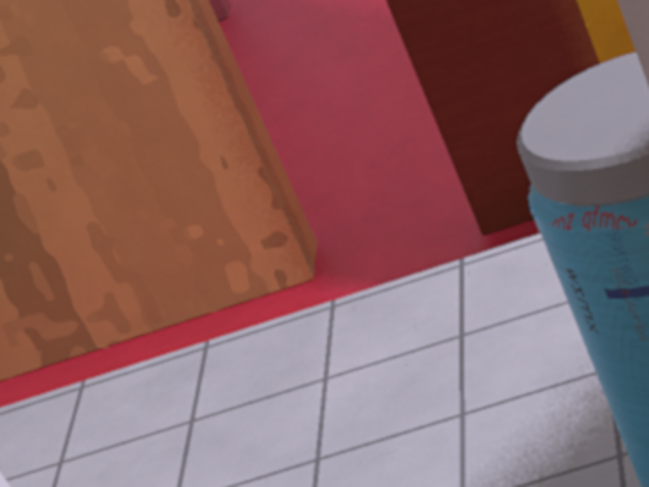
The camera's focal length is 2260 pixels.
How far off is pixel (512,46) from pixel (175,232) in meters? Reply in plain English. approx 0.46 m
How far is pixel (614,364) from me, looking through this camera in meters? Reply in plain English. 0.64 m from the camera.
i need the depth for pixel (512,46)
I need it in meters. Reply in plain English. About 2.49 m.
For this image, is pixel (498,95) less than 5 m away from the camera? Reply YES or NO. YES.
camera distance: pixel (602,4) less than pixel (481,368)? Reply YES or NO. NO.
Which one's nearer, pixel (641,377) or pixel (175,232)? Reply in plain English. That's pixel (641,377).
